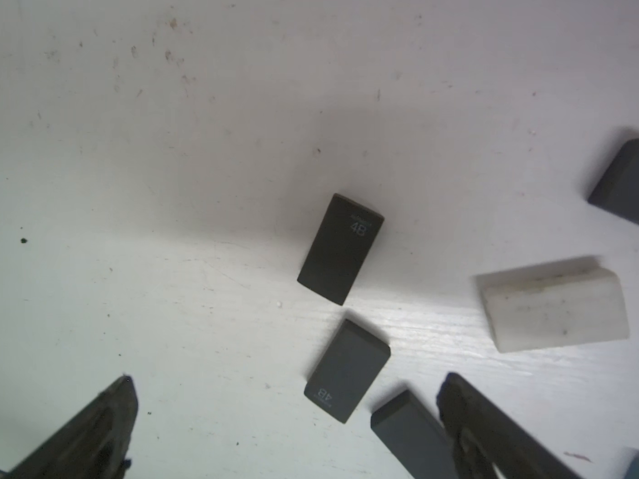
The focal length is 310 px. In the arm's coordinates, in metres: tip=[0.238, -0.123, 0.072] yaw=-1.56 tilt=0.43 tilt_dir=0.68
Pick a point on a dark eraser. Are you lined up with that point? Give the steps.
Dark eraser: pixel (356, 356)
Going straight down, the gripper lands at: (324, 305)
Gap right in the image ≈ 0.017 m
Gap up in the image ≈ -0.018 m
Image right, in the arm's axes = (cos(yaw), sin(yaw)) = (cos(-1.56), sin(-1.56)) = (0.011, -1.000)
Image up, in the arm's axes = (-sin(yaw), cos(yaw)) = (1.000, 0.011)
Move = gap right × image right + gap up × image up = 0.017 × (0.011, -1.000) + (-0.018) × (1.000, 0.011) = (-0.018, -0.017) m
New position = tip + move = (0.238, -0.123) + (-0.018, -0.017) = (0.220, -0.140) m
Length of the move = √((-0.018)² + (-0.017)²) = 0.025 m
Lined up (within 0.02 m)? 0.025 ≥ 0.02, so no
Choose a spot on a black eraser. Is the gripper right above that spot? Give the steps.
Black eraser: pixel (404, 425)
Going straight down, the gripper lands at: (324, 305)
Gap right in the image ≈ 0.040 m
Gap up in the image ≈ -0.048 m
Image right, in the arm's axes = (cos(yaw), sin(yaw)) = (cos(-1.56), sin(-1.56)) = (0.011, -1.000)
Image up, in the arm's axes = (-sin(yaw), cos(yaw)) = (1.000, 0.011)
Move = gap right × image right + gap up × image up = 0.040 × (0.011, -1.000) + (-0.048) × (1.000, 0.011) = (-0.048, -0.041) m
New position = tip + move = (0.238, -0.123) + (-0.048, -0.041) = (0.190, -0.164) m
Length of the move = √((-0.048)² + (-0.041)²) = 0.063 m
Lined up (within 0.02 m)? 0.063 ≥ 0.02, so no
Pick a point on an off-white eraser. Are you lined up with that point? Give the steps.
Off-white eraser: pixel (559, 311)
Going straight down, the gripper lands at: (324, 305)
Gap right in the image ≈ 0.095 m
Gap up in the image ≈ 0.013 m
Image right, in the arm's axes = (cos(yaw), sin(yaw)) = (cos(-1.56), sin(-1.56)) = (0.011, -1.000)
Image up, in the arm's axes = (-sin(yaw), cos(yaw)) = (1.000, 0.011)
Move = gap right × image right + gap up × image up = 0.095 × (0.011, -1.000) + 0.013 × (1.000, 0.011) = (0.014, -0.095) m
New position = tip + move = (0.238, -0.123) + (0.014, -0.095) = (0.252, -0.218) m
Length of the move = √(0.014² + (-0.095)²) = 0.096 m
Lined up (within 0.02 m)? 0.096 ≥ 0.02, so no
